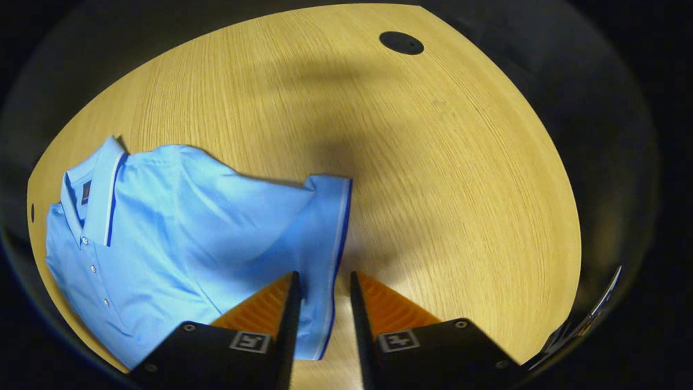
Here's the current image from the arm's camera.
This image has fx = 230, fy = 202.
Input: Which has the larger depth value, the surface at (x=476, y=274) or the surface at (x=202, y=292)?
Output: The surface at (x=476, y=274).
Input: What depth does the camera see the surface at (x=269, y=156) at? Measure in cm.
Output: Approx. 14.9 cm.
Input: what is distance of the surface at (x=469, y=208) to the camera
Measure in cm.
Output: Approx. 15.3 cm.
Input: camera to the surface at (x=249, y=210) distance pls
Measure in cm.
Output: Approx. 13.9 cm.
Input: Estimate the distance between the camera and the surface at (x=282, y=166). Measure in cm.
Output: Approx. 14.8 cm.
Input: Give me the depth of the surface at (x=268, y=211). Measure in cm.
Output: Approx. 14.0 cm.
